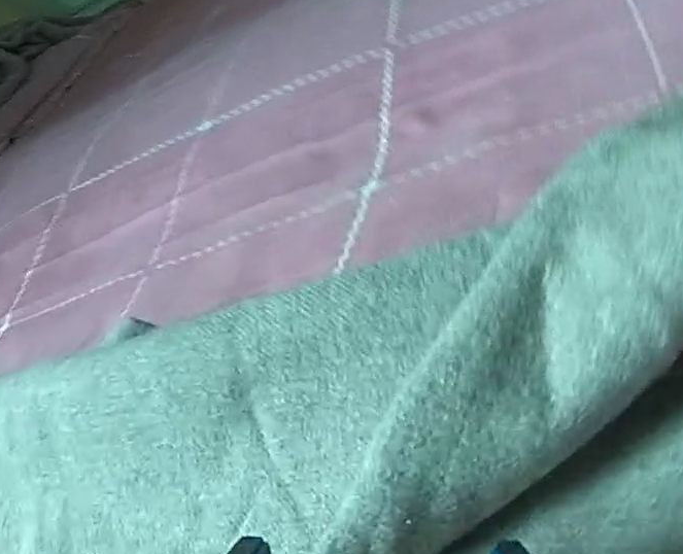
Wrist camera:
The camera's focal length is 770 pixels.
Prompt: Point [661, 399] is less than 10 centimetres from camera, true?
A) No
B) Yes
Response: A) No

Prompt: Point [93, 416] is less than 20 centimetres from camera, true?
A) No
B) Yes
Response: A) No

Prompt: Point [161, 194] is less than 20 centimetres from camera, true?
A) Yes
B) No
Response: B) No

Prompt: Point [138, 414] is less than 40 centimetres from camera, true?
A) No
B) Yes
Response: B) Yes

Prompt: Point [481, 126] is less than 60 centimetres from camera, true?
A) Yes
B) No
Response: A) Yes

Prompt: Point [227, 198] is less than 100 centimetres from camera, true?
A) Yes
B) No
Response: A) Yes

